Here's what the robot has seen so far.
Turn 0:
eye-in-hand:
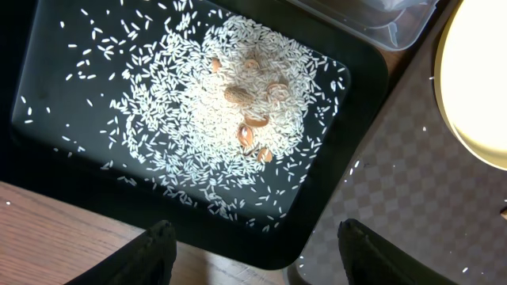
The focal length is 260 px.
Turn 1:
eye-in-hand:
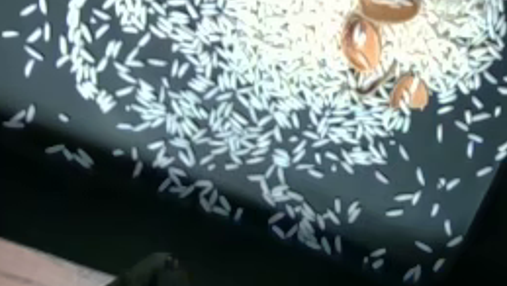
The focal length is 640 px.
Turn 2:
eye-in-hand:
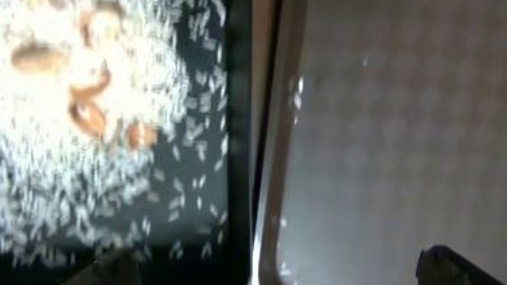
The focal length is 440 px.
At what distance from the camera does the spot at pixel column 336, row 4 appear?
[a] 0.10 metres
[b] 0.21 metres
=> [b]
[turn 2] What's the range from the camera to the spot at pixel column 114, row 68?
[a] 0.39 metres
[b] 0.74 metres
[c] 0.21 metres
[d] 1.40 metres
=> [c]
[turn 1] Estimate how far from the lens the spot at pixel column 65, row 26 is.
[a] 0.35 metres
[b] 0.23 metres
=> [b]
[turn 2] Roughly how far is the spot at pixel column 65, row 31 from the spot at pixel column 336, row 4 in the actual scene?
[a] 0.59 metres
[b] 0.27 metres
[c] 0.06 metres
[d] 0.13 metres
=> [d]
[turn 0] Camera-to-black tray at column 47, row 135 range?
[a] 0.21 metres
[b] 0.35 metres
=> [a]
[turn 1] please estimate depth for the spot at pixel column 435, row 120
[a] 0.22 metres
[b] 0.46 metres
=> [a]
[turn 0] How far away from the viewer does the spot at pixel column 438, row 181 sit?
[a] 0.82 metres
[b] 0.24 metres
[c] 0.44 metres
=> [b]
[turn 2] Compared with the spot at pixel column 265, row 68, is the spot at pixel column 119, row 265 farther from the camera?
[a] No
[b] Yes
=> [a]
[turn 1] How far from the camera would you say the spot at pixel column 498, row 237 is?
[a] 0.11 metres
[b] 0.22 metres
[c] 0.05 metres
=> [b]
